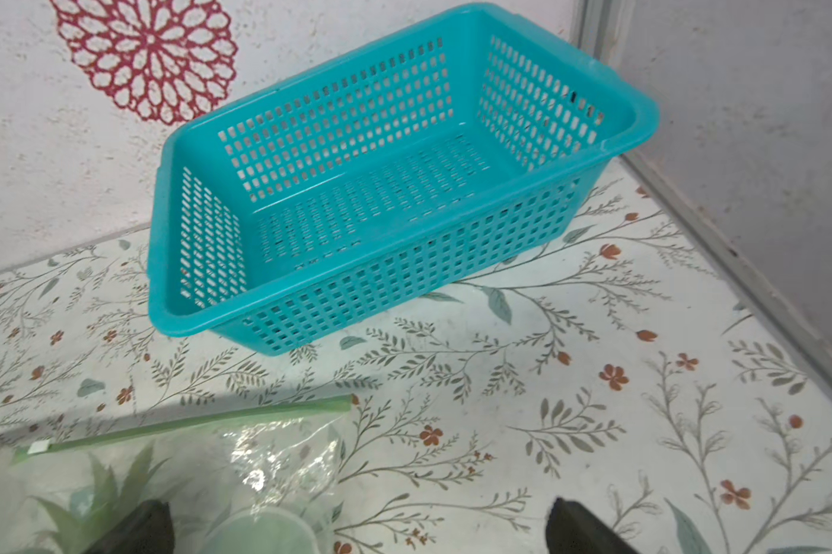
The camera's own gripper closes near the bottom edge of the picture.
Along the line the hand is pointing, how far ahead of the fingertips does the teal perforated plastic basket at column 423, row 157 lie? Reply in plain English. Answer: The gripper's remaining advance to be level with the teal perforated plastic basket at column 423, row 157 is 41.4 centimeters.
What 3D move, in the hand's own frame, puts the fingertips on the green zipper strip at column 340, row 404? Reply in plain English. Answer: Measured from the fingertips in the gripper's frame, the green zipper strip at column 340, row 404 lies 1.6 centimeters to the left, 9.0 centimeters down and 14.7 centimeters forward.
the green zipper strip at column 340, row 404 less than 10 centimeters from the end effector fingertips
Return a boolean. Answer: false
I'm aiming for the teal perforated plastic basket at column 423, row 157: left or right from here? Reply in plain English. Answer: In this image, the teal perforated plastic basket at column 423, row 157 sits on the gripper's right.
